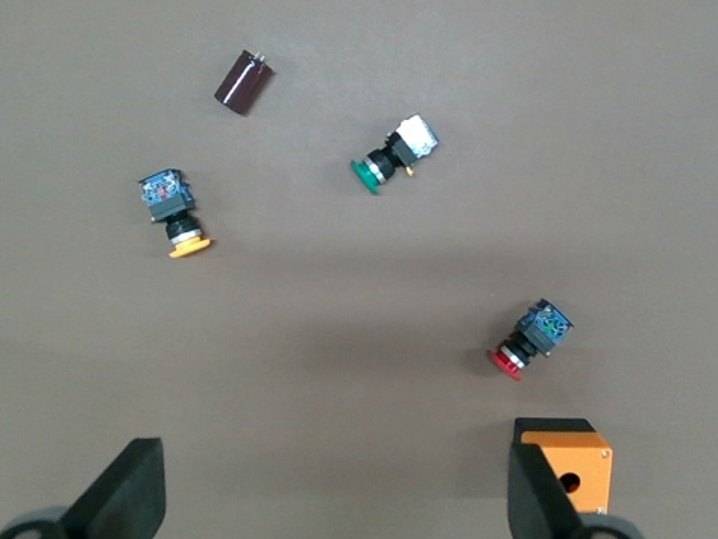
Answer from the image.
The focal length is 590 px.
In this picture, how far from the camera is the surface at x=128, y=170?
about 56.3 cm
In this picture, how far from the camera is the surface at x=18, y=316?
about 59.4 cm
In this picture, how far from the camera is the surface at x=380, y=32?
about 53.0 cm
In this picture, how far from the camera is the surface at x=152, y=0?
about 53.1 cm
In this picture, how far from the camera is the surface at x=489, y=107?
about 54.0 cm
In this picture, how far from the camera is the surface at x=629, y=178?
about 54.9 cm
Where along the depth axis is the surface at x=488, y=406, counting from the camera?
about 59.8 cm
